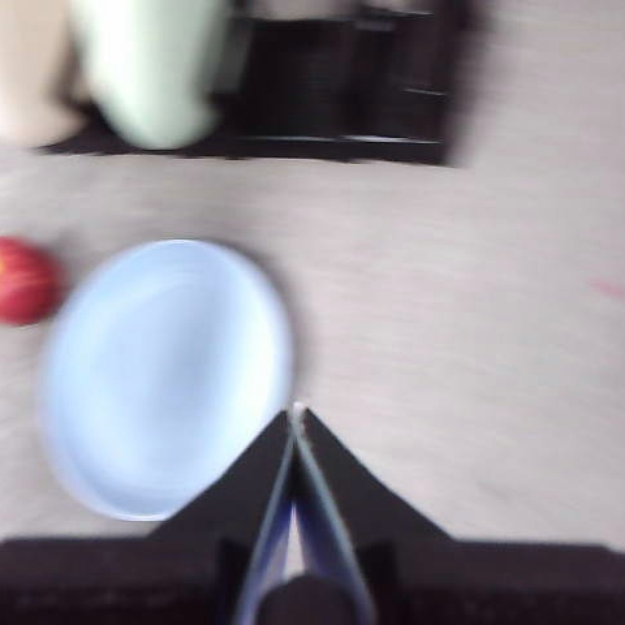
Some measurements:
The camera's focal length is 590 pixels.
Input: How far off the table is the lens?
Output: 0.364m
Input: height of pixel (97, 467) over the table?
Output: 0.016m
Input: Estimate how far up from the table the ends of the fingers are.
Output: 0.239m
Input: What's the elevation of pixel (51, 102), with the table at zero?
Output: 0.082m
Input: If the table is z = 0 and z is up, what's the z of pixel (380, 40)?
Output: 0.020m
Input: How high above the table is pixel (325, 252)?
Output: 0.000m
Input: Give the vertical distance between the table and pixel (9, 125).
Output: 0.091m
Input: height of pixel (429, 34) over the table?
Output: 0.081m
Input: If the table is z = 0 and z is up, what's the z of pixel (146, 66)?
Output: 0.123m
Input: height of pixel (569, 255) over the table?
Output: 0.000m
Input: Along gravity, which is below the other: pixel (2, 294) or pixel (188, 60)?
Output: Pixel (2, 294)
